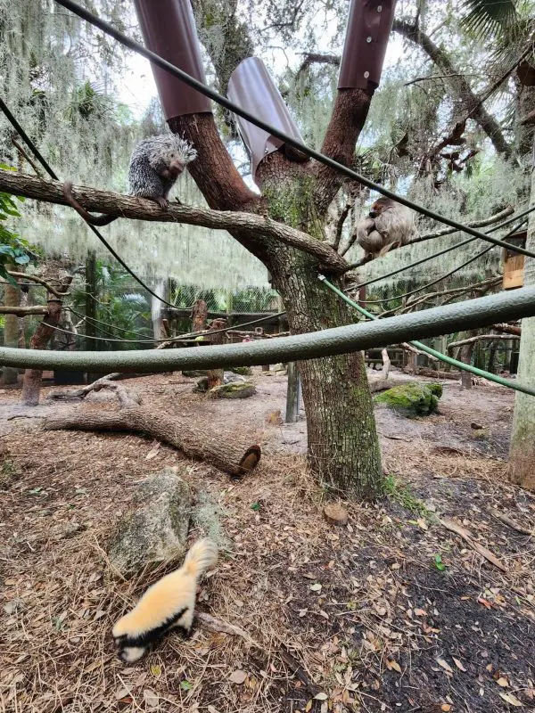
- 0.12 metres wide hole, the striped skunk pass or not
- No
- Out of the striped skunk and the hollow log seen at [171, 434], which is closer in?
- The nearer one is the striped skunk.
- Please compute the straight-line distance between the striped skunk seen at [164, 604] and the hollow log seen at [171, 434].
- It comes to 1.43 metres.
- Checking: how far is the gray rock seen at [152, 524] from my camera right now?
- Somewhere near 1.50 metres.
